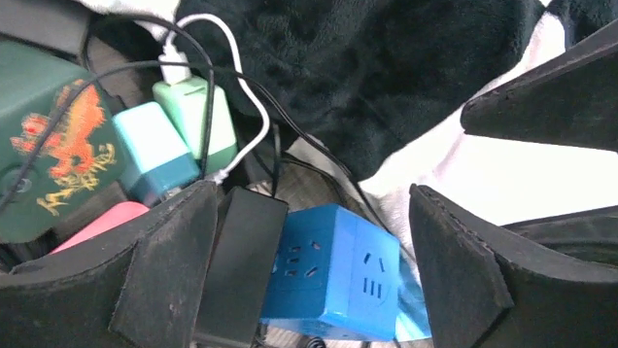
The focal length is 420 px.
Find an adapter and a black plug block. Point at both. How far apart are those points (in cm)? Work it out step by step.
Adapter: pixel (160, 168), depth: about 20.0 cm
Black plug block: pixel (252, 212), depth: about 19.9 cm
Gap in the image plane: about 4.8 cm
Depth gap = 20.0 - 19.9 = 0.1 cm
Total distance = sqrt(gap in the image plane^2 + depth gap^2) = sqrt(4.8^2 + 0.1^2) = 4.8 cm
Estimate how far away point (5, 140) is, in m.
0.14
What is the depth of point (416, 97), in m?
0.21
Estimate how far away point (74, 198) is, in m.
0.17
